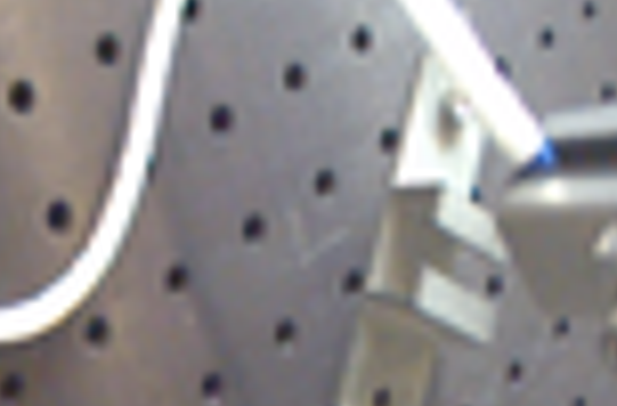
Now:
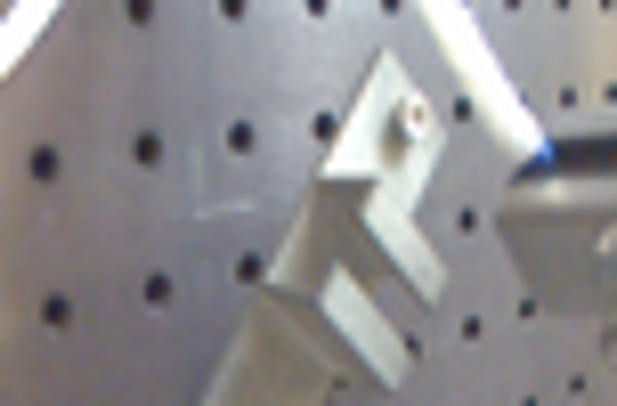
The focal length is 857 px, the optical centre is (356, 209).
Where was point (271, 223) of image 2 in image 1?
[363, 237]
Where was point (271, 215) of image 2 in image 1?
[361, 231]
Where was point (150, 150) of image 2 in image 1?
[255, 228]
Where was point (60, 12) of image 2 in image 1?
[156, 155]
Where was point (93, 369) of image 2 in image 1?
out of view
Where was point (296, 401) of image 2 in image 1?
[411, 371]
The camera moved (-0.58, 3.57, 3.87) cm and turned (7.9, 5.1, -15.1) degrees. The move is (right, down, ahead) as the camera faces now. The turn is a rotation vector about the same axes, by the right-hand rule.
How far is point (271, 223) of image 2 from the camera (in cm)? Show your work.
In image 1: (363, 237)
Lens distortion: too large to triangulate
Depth by eye ≈ 21.2 cm
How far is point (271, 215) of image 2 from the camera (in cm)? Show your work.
In image 1: (361, 231)
Lens distortion: small
Without the rotation = (361, 231) rotated by (-7.9, -5.1, 15.1) degrees = (263, 340)
Parallax in y = 340 - 215 = 125 px
Pixels from centre = 340 - 209 = 131 px
Depth = (focal length * move down - pixels from centre * move ahead) / parallax = (857 * 3.57 - 131 * 3.87) / 125 = (3059.49 - 506.97) / 125 = 2552.52 / 125 = 20.4 cm
